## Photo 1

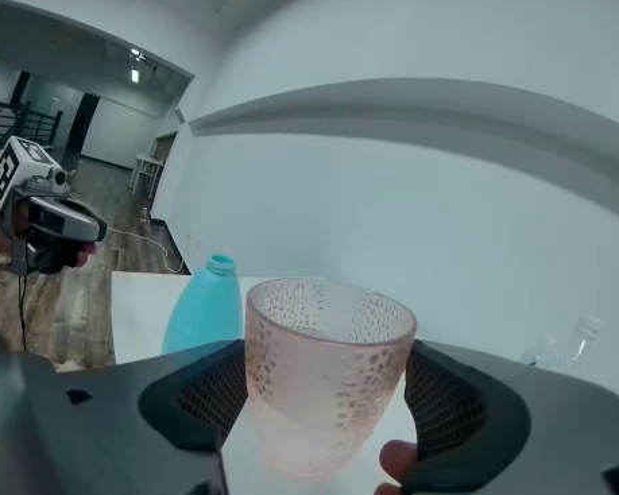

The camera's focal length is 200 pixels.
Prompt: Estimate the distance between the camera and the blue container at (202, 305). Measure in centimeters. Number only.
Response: 15.9

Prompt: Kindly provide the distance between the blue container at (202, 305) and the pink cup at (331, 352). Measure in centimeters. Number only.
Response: 13.8

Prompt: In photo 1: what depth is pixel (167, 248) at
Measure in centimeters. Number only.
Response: 210.2

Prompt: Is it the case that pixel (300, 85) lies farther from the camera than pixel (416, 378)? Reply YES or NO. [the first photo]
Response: YES.

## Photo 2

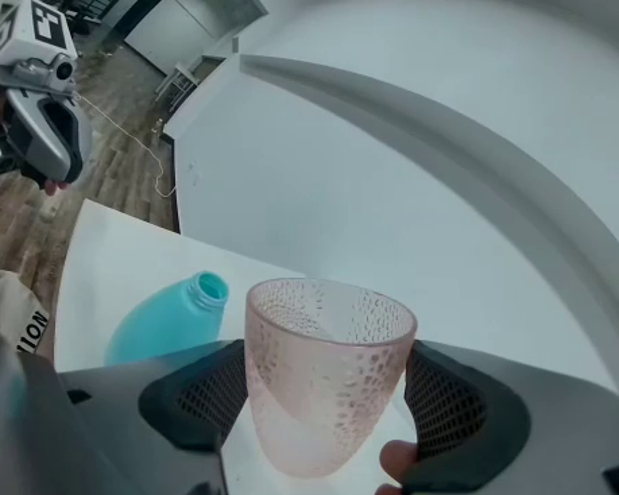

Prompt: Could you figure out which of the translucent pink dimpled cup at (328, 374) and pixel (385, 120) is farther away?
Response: pixel (385, 120)

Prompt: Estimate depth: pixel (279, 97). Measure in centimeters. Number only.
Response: 128.7

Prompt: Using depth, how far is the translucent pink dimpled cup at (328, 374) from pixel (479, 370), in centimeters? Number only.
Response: 4.8

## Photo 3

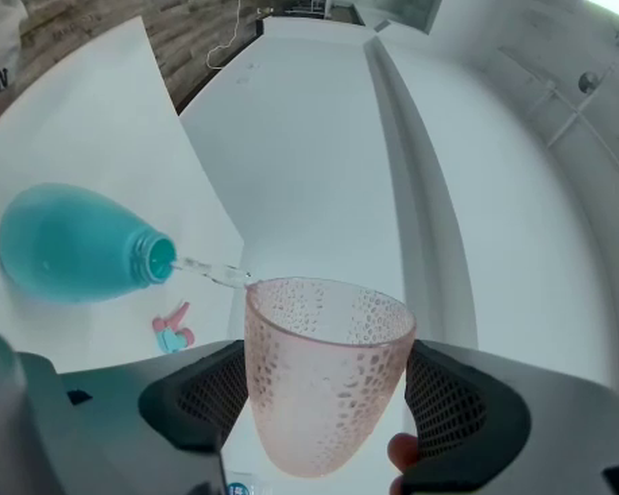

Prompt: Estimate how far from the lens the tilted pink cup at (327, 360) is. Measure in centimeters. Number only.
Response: 5.6

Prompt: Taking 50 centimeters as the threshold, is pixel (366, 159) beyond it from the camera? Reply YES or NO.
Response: YES.

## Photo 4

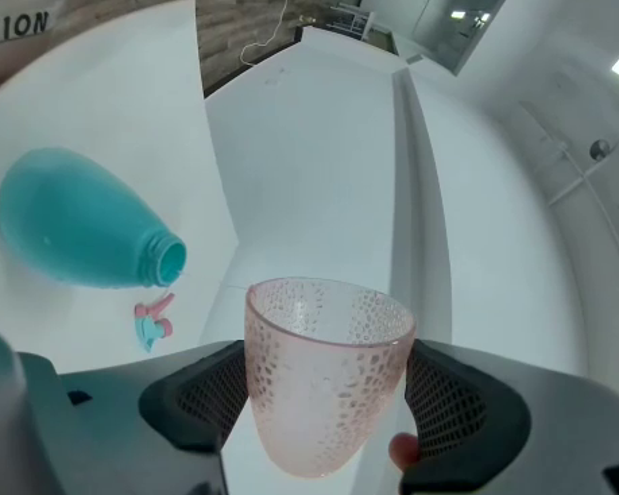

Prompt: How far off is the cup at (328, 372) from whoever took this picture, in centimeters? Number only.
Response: 5.7

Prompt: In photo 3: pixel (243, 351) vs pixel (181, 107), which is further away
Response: pixel (181, 107)

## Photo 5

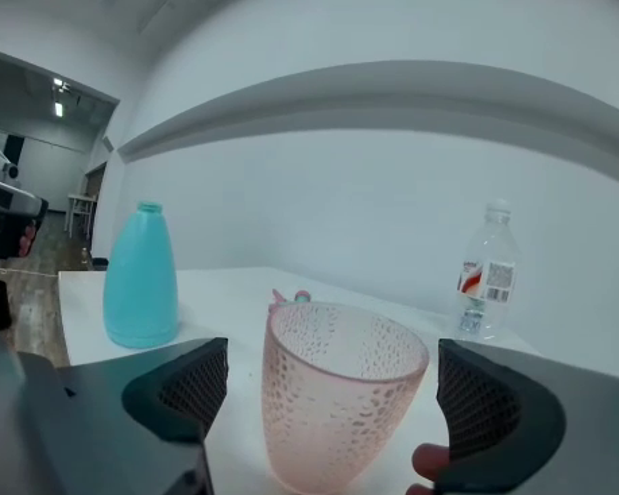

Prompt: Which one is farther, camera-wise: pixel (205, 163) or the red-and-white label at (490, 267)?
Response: pixel (205, 163)

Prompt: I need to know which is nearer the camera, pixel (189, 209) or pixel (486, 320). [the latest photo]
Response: pixel (486, 320)

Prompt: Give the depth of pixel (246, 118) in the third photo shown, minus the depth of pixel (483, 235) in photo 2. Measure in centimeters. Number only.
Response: 55.6

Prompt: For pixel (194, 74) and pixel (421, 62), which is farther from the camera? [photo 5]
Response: pixel (194, 74)

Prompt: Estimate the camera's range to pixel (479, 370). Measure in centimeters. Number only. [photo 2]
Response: 4.5

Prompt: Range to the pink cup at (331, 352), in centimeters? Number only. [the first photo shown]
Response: 6.1

